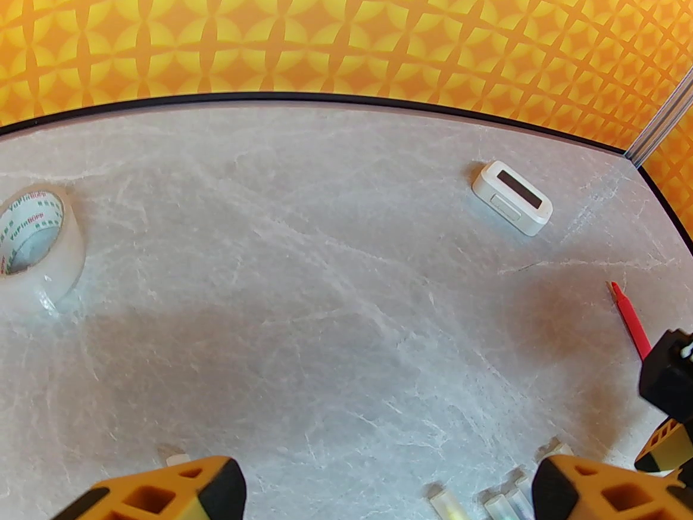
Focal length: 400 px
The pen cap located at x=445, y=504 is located 177 mm from the end effector's fingertips.
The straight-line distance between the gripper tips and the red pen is 414 mm.
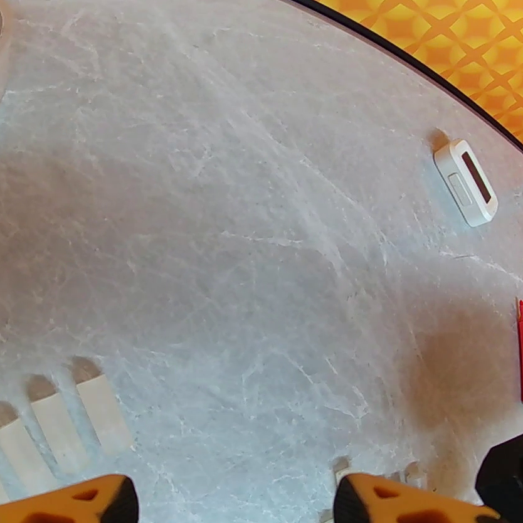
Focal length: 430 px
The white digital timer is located 386 mm from the end effector's fingertips.
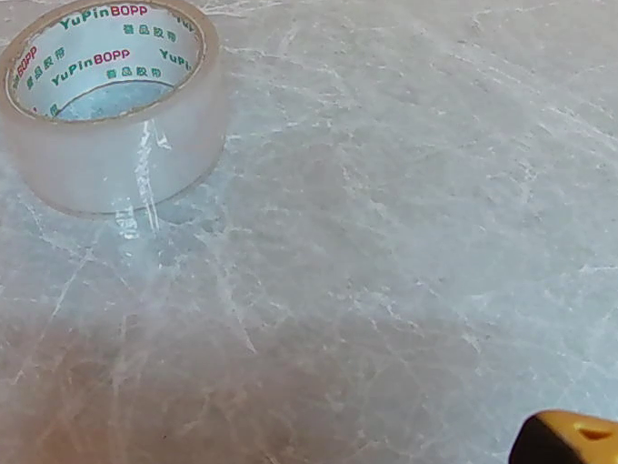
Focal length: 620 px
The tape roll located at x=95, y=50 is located 214 mm from the end effector's fingertips.
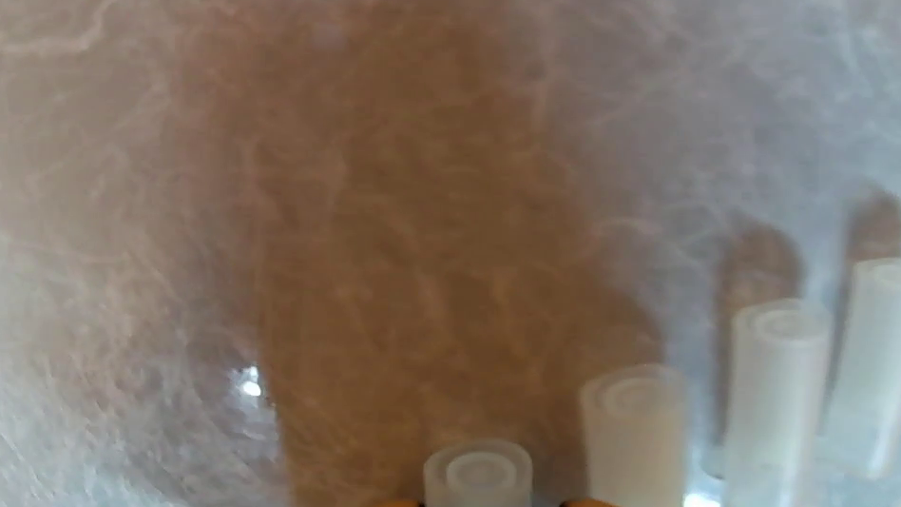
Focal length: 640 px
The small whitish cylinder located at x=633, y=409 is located 32 mm from the end effector's fingertips.
